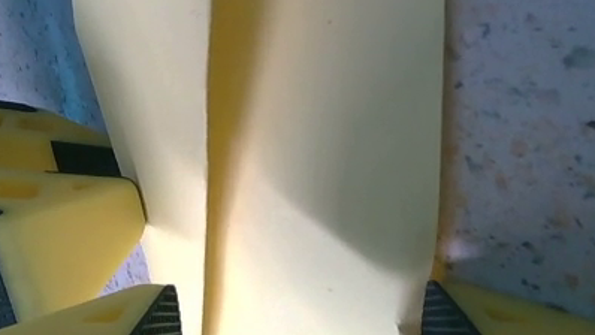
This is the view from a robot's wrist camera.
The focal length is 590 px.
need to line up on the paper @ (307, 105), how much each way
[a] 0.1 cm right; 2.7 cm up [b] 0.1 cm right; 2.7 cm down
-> [a]
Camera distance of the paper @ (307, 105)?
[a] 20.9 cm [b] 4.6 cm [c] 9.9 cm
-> [c]
